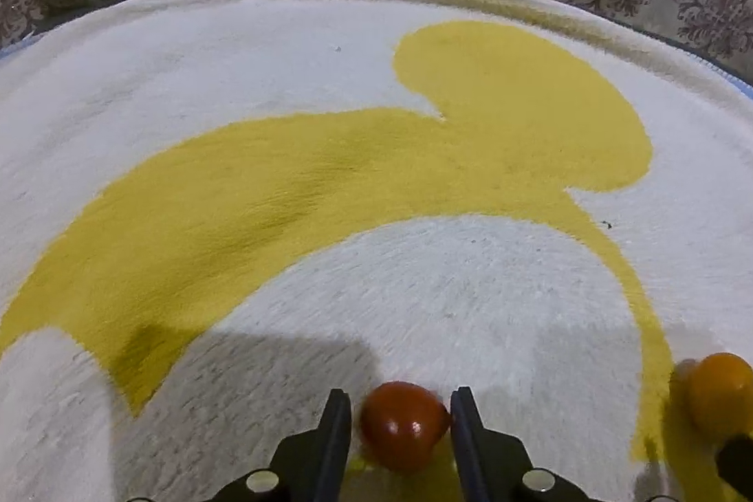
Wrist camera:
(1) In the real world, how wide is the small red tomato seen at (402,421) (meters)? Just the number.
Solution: 0.025
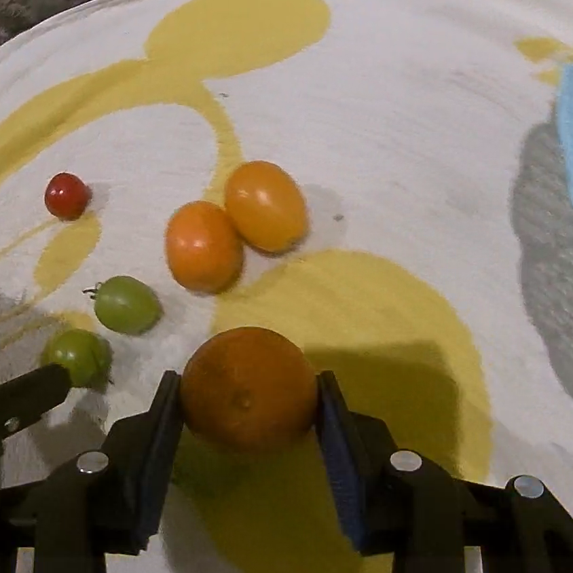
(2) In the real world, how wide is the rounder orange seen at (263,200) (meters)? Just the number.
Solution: 0.033
